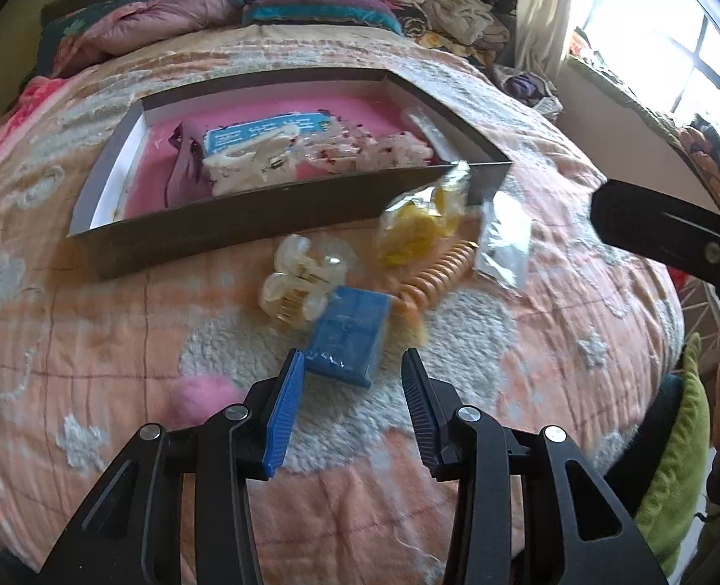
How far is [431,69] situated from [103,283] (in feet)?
2.106

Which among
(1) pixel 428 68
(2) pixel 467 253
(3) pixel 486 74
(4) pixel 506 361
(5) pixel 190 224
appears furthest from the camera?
(3) pixel 486 74

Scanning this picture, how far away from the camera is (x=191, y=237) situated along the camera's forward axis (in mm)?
138

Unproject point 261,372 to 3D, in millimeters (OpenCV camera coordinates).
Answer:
(-44, 37, 127)

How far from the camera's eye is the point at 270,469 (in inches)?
2.47

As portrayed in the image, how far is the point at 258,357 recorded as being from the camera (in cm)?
13.0

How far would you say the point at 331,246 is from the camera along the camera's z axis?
16.8 cm

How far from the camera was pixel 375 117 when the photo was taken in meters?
0.271

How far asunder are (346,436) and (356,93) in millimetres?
356

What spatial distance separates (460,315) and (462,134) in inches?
6.78

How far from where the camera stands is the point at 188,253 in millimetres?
145

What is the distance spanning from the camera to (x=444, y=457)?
0.210ft

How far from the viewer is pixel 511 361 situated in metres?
0.153

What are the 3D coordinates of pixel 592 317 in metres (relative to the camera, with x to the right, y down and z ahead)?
(0.182, 0.020, 0.179)

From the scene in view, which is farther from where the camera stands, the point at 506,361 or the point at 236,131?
the point at 236,131

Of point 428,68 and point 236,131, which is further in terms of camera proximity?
point 428,68

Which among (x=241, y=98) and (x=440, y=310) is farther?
(x=241, y=98)

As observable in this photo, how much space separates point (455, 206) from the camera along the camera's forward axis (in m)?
0.166

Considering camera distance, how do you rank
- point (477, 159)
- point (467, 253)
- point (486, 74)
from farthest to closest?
point (486, 74), point (477, 159), point (467, 253)

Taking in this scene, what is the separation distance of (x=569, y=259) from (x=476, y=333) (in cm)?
13.4

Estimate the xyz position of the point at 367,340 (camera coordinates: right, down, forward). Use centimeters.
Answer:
(0.3, 2.0, 12.4)

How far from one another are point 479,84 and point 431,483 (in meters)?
0.676

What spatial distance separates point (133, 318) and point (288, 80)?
0.293 metres
